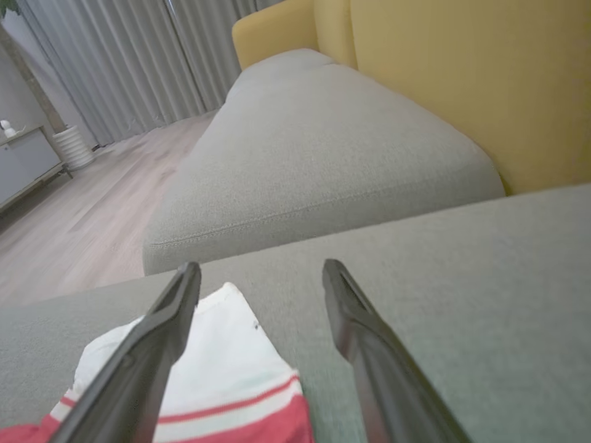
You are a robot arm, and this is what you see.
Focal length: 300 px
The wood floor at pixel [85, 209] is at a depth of 171.9 centimetres.
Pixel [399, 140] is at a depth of 48.5 centimetres.
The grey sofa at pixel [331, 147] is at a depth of 51.0 centimetres.
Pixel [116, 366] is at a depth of 6.0 centimetres.
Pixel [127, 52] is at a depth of 304.9 centimetres.
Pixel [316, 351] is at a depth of 18.1 centimetres.
